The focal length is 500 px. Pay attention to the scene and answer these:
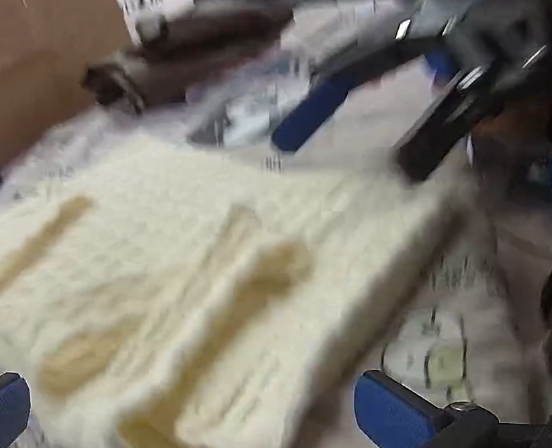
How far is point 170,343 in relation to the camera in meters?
0.20

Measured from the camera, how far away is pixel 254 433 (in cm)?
16.6

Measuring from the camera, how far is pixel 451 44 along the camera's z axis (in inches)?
8.60

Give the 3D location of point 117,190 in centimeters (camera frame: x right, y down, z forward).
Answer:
(-12.8, -2.8, 39.3)

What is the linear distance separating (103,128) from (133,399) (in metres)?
0.49

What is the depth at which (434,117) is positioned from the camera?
0.18m

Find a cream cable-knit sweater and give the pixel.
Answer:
[192, 276]

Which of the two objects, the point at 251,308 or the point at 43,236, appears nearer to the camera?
the point at 251,308

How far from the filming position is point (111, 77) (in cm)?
63.9

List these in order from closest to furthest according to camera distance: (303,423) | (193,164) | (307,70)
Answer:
(303,423)
(193,164)
(307,70)

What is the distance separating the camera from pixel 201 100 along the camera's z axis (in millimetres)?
613

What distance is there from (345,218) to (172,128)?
34.1cm

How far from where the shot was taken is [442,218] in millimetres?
255

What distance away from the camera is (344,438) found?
0.17 meters

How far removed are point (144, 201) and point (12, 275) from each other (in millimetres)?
110

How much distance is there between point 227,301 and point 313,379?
0.06 metres

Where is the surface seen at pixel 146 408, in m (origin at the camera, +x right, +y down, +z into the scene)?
(-0.047, 0.069, 0.175)
